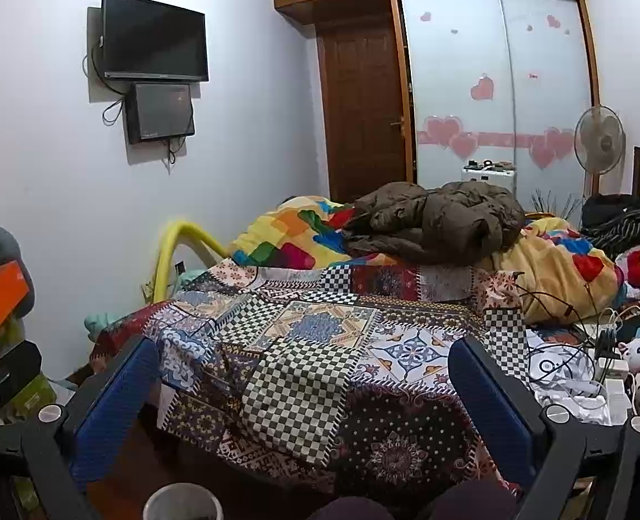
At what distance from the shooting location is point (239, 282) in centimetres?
118.0

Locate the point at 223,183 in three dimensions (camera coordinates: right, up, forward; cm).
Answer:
(-60.3, 47.9, 206.3)

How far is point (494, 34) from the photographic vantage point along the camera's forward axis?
6.165ft

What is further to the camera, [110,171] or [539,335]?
[110,171]

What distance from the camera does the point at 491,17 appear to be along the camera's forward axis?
1832mm

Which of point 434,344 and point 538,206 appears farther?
point 538,206

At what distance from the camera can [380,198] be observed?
3.937 ft

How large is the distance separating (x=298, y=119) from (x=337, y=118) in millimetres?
437

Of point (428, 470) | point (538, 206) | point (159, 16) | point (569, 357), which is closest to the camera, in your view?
point (428, 470)

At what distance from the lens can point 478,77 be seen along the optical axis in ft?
6.757

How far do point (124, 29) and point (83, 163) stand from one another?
2.116 ft

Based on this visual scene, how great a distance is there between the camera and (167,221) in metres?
1.667

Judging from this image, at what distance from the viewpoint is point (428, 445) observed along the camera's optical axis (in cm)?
51.7

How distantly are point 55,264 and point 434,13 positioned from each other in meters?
2.817

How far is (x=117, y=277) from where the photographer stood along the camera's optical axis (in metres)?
1.390

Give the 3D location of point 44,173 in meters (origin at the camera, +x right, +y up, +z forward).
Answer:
(-1.064, 0.323, 0.991)

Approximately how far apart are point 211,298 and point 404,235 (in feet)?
1.926

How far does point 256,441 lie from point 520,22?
113.36 inches

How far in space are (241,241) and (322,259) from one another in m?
0.337

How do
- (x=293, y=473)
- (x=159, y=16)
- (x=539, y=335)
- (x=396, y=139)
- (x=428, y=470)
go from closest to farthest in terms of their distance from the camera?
(x=428, y=470)
(x=293, y=473)
(x=539, y=335)
(x=159, y=16)
(x=396, y=139)

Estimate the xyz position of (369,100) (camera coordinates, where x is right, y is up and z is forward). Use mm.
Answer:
(482, 1485, 2966)

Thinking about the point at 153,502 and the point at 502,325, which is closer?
the point at 153,502

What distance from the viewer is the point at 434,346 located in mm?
676
